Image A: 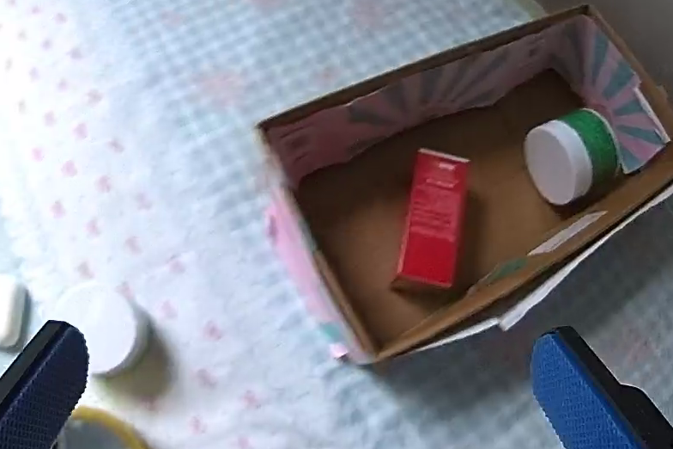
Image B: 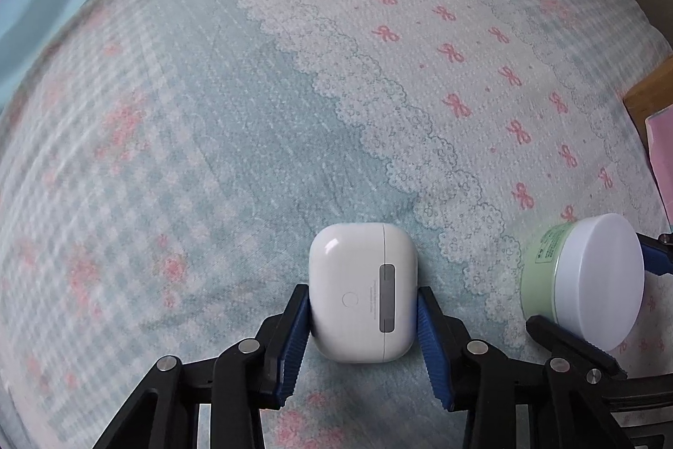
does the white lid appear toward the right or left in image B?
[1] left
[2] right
[2]
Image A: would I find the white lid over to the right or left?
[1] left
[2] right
[1]
